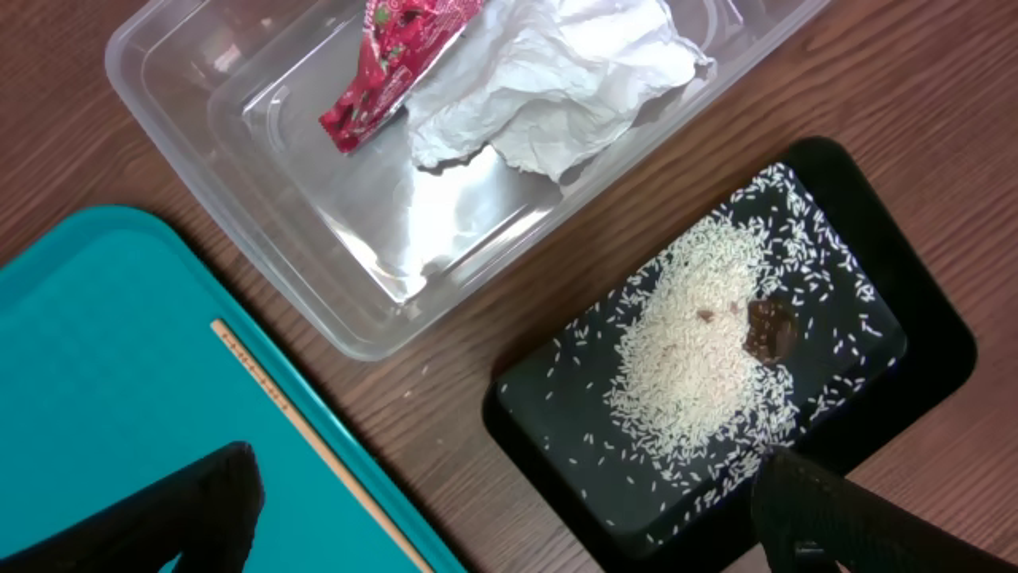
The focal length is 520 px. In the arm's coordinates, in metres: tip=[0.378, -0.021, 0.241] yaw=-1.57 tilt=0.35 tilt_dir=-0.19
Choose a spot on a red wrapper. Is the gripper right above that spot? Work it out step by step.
Red wrapper: pixel (411, 26)
Where the gripper would land: (480, 305)
Gap right in the image ≈ -0.039 m
Gap up in the image ≈ 0.161 m
Image right, in the arm's axes = (cos(yaw), sin(yaw)) = (cos(-1.57), sin(-1.57)) = (0.001, -1.000)
Image up, in the arm's axes = (-sin(yaw), cos(yaw)) = (1.000, 0.001)
Move = gap right × image right + gap up × image up = -0.039 × (0.001, -1.000) + 0.161 × (1.000, 0.001) = (0.161, 0.039) m
Target = tip + move = (0.378, -0.021) + (0.161, 0.039) = (0.539, 0.018) m
Length of the move = √(0.161² + 0.039²) = 0.166 m
Lined up (within 0.02 m)? 0.166 ≥ 0.02, so no
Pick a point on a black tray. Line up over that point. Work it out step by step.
Black tray: pixel (907, 389)
Where the gripper would land: (480, 305)
Gap right in the image ≈ 0.288 m
Gap up in the image ≈ -0.055 m
Image right, in the arm's axes = (cos(yaw), sin(yaw)) = (cos(-1.57), sin(-1.57)) = (0.001, -1.000)
Image up, in the arm's axes = (-sin(yaw), cos(yaw)) = (1.000, 0.001)
Move = gap right × image right + gap up × image up = 0.288 × (0.001, -1.000) + (-0.055) × (1.000, 0.001) = (-0.055, -0.288) m
Target = tip + move = (0.378, -0.021) + (-0.055, -0.288) = (0.323, -0.309) m
Length of the move = √((-0.055)² + (-0.288)²) = 0.293 m
Lined up before moving (within 0.02 m)? 0.293 ≥ 0.02, so no
